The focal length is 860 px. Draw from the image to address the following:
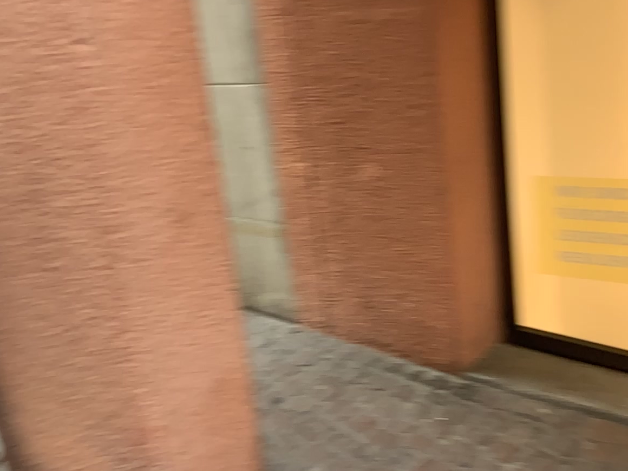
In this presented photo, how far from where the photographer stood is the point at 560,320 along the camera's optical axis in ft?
11.5

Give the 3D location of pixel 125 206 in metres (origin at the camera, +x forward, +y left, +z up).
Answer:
(1.68, 0.36, 0.06)

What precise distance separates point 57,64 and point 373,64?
47.6 inches

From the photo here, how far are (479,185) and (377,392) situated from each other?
0.97 m

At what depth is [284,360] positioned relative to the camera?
114 inches

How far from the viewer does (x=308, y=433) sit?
8.26 feet

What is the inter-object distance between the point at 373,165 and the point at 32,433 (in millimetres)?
1264

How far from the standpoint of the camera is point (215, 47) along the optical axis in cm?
296

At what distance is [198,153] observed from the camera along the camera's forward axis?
2.96 meters

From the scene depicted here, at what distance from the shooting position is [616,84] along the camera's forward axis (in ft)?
10.2

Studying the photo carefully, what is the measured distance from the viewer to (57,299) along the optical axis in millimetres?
1744

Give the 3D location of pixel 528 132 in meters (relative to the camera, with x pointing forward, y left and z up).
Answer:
(3.39, -0.85, 0.41)

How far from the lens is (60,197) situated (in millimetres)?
1645

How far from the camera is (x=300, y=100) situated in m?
2.75

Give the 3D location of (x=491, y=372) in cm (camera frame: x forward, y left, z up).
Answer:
(271, -56, -43)

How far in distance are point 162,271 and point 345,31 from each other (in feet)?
3.67
